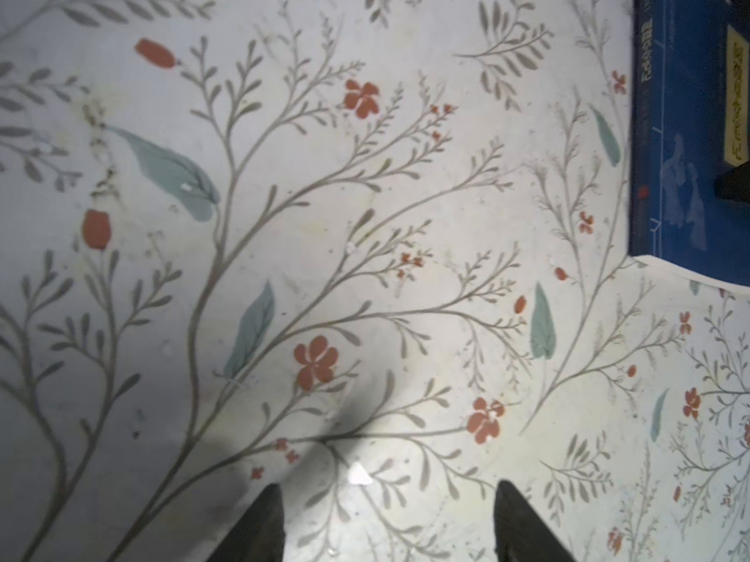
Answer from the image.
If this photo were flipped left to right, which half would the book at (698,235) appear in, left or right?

left

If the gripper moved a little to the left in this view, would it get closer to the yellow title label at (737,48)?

no

